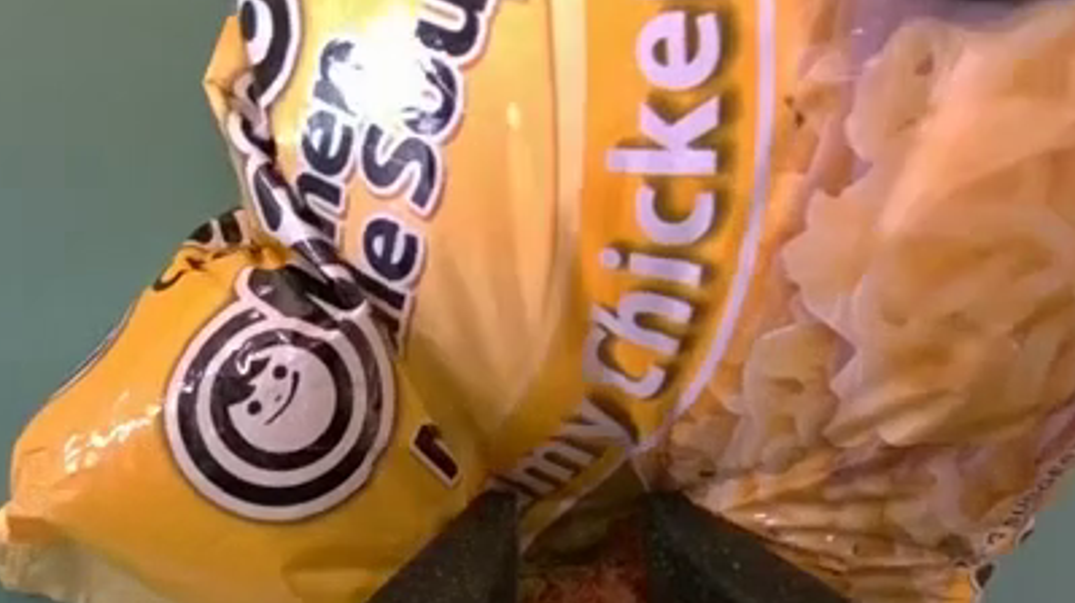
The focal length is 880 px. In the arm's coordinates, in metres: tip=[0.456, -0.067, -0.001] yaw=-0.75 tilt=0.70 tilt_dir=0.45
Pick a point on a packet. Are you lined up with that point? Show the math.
Packet: at (739, 224)
Spot straight below the gripper: (583, 532)
Error right in the image ≈ 0.000 m
Error up in the image ≈ 0.023 m
Image right, in the arm's axes = (cos(yaw), sin(yaw)) = (cos(-0.75), sin(-0.75)) = (0.732, -0.682)
Image up, in the arm's axes = (-sin(yaw), cos(yaw)) = (0.682, 0.732)
Move = error right × image right + error up × image up = 0.000 × (0.732, -0.682) + 0.023 × (0.682, 0.732) = (0.016, 0.017) m
New position = tip + move = (0.456, -0.067) + (0.016, 0.017) = (0.472, -0.050) m
Distance to move = √(0.016² + 0.017²) = 0.023 m
Lined up (within 0.02 m)? 0.023 ≥ 0.02, so no
